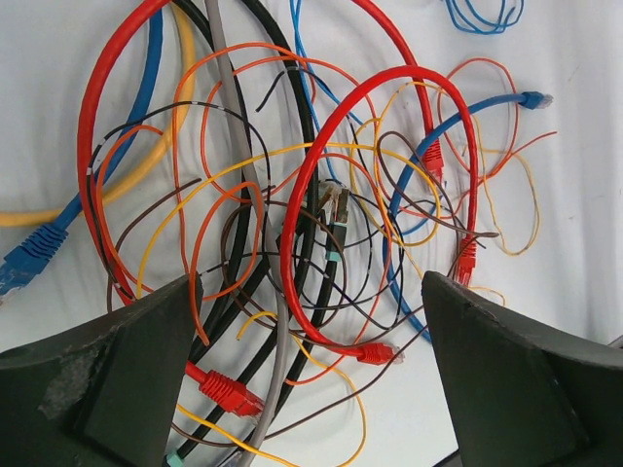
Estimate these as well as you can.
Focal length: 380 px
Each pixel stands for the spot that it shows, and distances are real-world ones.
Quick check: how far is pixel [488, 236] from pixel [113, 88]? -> About 281 mm
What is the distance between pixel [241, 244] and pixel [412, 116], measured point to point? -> About 156 mm
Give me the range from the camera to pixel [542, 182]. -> About 357 mm
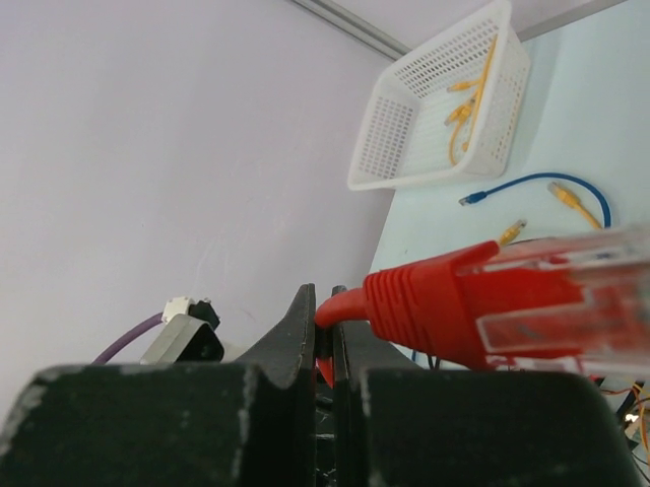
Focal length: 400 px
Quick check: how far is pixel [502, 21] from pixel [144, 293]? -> About 719 mm
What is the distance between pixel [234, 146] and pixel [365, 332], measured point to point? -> About 714 mm
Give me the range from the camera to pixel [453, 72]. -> About 726 mm
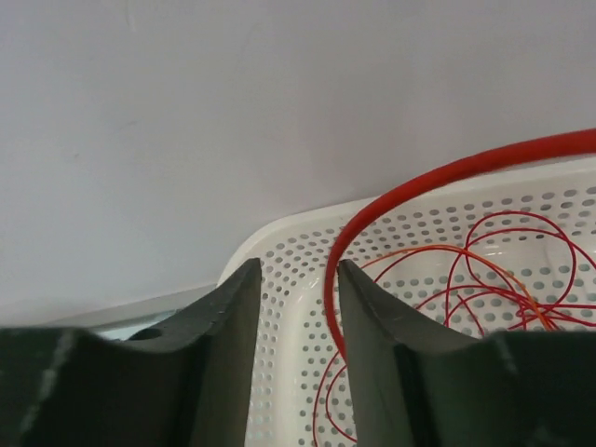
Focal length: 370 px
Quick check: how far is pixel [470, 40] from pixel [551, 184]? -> About 116 mm
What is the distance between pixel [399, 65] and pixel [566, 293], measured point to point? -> About 201 mm
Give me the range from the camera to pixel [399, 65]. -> About 169 mm
